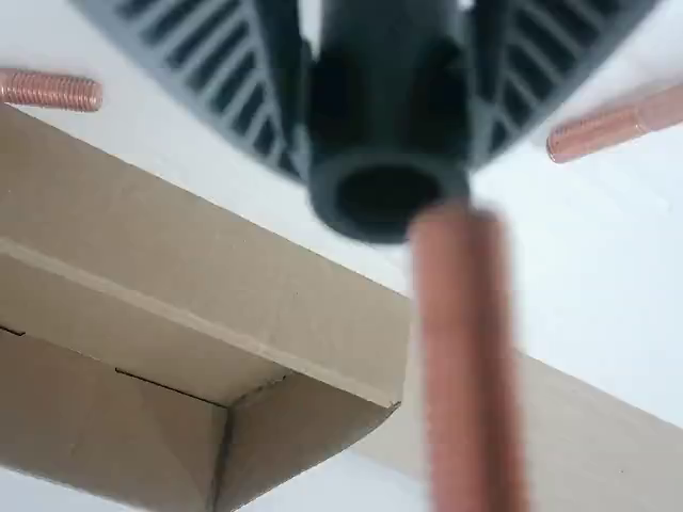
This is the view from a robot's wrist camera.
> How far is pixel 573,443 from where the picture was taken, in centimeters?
Approximately 28 cm.
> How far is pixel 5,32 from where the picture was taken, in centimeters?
Approximately 24 cm.
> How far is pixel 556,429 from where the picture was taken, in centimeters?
Approximately 28 cm.
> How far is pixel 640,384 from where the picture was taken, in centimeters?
Approximately 30 cm.
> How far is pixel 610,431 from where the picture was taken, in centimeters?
Approximately 27 cm.
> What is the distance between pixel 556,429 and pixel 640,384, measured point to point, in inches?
3 in
